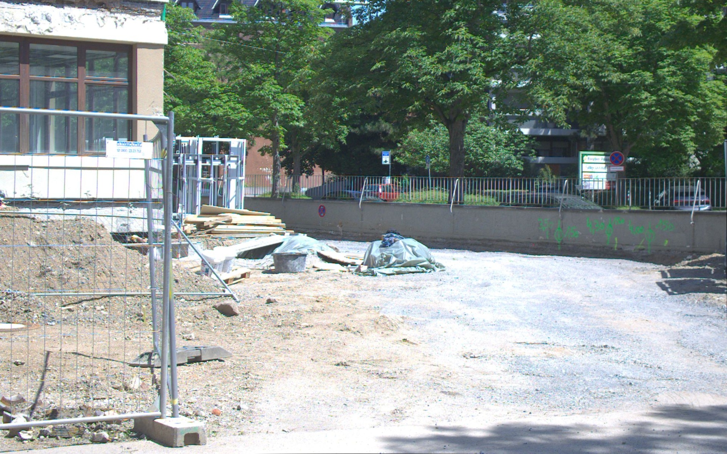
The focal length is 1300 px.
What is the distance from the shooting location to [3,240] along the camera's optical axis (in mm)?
16657

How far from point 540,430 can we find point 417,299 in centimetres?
1001

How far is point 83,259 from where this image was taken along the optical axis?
56.2 ft

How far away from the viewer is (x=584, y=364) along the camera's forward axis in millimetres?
12678

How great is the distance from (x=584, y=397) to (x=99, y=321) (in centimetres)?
607

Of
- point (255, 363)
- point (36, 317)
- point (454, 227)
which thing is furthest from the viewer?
point (454, 227)

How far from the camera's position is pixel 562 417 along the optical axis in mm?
9288

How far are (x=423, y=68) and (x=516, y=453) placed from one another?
99.6 ft

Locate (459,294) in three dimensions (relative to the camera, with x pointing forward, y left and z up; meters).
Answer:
(19.46, -1.47, -1.08)

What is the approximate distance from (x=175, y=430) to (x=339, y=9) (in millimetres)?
41559

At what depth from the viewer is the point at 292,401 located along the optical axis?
973 centimetres

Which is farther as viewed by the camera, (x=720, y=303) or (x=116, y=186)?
(x=116, y=186)

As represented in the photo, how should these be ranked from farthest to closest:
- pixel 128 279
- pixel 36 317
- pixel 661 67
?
pixel 661 67, pixel 128 279, pixel 36 317

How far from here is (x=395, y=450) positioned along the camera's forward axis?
7935 mm

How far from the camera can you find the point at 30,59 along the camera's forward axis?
31180 millimetres

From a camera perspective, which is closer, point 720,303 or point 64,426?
point 64,426

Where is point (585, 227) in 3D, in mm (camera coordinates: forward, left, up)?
(31551, -5458, -123)

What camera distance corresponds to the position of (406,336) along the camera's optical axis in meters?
14.2

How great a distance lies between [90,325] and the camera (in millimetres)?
14132

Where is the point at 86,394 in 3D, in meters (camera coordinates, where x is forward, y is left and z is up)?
(9.73, 2.06, -1.28)

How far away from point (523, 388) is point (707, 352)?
11.0ft

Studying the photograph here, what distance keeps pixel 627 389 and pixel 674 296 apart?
28.9 feet

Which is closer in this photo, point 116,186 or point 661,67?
point 116,186
